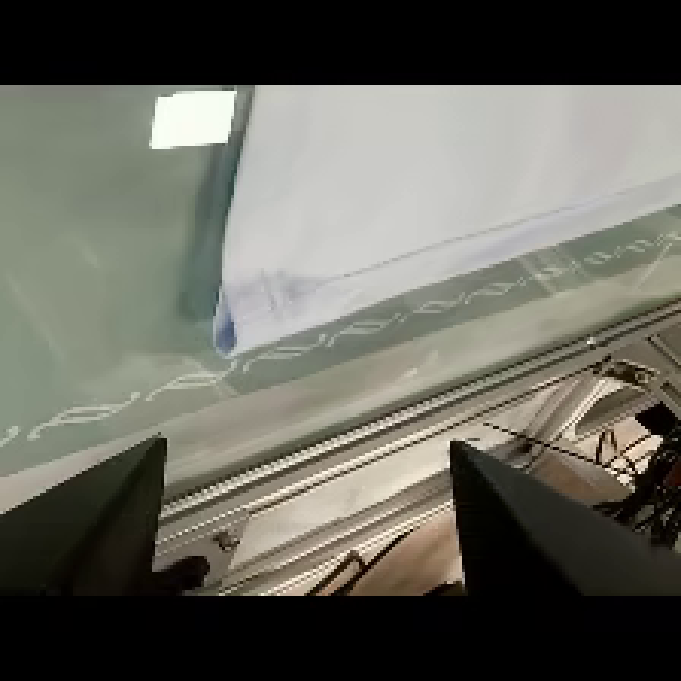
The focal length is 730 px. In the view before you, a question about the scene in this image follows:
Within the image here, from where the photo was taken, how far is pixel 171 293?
0.708 feet

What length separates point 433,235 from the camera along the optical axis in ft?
0.884

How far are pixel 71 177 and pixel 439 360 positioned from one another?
228 millimetres

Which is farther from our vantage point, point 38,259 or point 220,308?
point 220,308

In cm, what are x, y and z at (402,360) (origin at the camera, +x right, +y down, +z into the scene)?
(3.9, 0.4, 33.6)

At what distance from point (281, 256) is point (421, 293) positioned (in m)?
0.088

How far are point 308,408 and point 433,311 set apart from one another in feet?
0.225

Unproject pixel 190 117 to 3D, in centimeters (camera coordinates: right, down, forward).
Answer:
(-3.0, -5.6, 17.4)

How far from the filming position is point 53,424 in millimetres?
233

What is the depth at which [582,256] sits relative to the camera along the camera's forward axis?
1.178 ft

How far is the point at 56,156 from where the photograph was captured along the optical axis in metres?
0.162

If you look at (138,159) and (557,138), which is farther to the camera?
(557,138)

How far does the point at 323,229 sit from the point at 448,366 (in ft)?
0.522

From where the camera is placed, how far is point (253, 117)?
0.185 m

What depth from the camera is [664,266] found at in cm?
43.2

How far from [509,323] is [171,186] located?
0.230m

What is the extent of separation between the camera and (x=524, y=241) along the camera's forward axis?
1.029 ft

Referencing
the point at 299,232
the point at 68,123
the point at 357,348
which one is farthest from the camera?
the point at 357,348

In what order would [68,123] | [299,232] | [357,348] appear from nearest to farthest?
[68,123], [299,232], [357,348]

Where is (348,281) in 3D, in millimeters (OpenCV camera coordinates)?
(11, -25, 261)

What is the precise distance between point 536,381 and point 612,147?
7.21 inches

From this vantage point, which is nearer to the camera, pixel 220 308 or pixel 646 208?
pixel 220 308

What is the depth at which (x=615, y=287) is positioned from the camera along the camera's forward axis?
414mm
